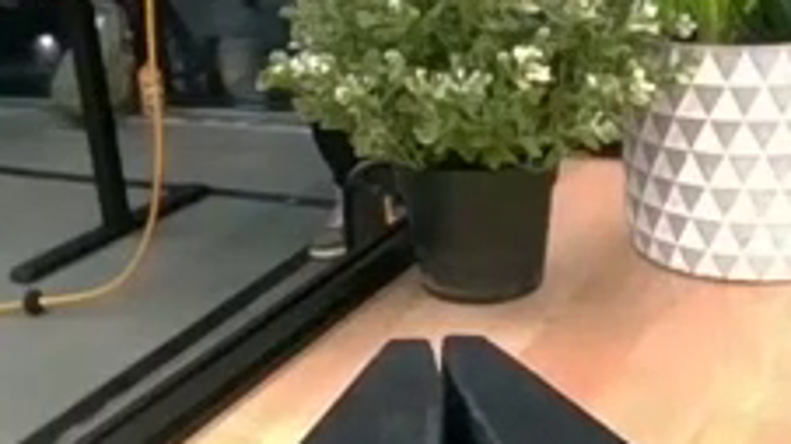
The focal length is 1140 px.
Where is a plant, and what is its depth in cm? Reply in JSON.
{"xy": [470, 54], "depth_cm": 51.0}
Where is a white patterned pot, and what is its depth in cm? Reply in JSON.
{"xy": [750, 152], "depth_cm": 56.5}
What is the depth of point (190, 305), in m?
2.931
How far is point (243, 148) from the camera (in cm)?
413.7
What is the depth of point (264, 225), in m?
3.425
